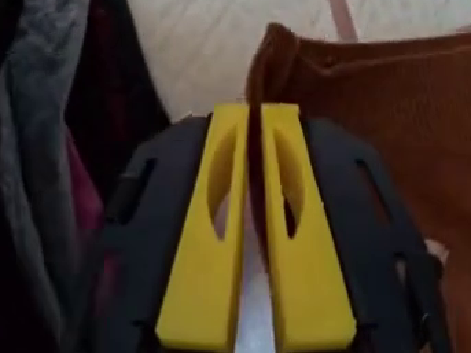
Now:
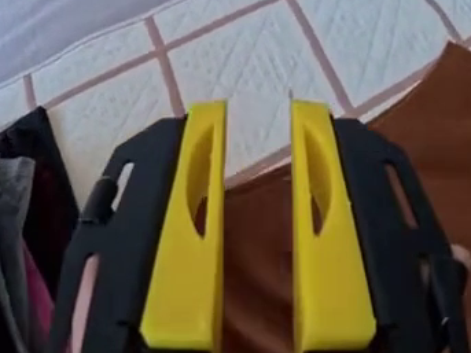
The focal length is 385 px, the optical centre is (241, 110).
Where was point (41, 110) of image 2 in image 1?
out of view
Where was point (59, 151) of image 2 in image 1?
out of view
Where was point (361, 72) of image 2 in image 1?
out of view
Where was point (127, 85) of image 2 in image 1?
out of view
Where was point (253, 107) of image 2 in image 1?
out of view
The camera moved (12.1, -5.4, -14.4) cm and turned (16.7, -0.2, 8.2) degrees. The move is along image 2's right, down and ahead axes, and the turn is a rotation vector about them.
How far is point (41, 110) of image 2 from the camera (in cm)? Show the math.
Same point in image 1: out of view, so can't triangulate
Estimated depth ≈ 46.7 cm
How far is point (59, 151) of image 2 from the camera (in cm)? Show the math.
Same point in image 1: out of view, so can't triangulate
Estimated depth ≈ 44.6 cm
